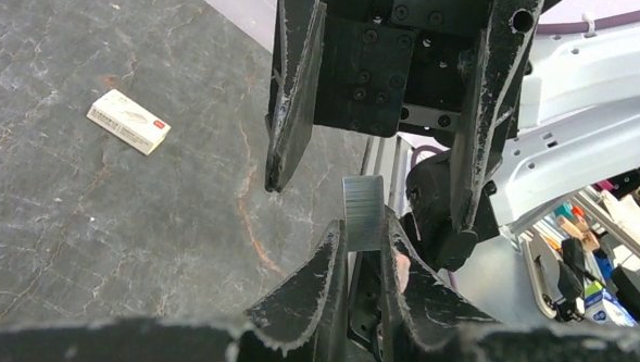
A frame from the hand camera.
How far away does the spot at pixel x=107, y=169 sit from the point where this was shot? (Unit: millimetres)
Roughly 372 mm
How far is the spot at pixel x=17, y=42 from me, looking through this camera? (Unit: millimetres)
Roughly 401 mm
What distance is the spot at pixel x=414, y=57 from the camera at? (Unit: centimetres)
Roughly 20.9 cm
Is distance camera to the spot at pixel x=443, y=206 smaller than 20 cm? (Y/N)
N
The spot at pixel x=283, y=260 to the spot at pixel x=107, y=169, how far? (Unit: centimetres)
Roughly 15.7 cm
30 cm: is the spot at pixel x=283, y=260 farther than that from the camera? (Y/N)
Y
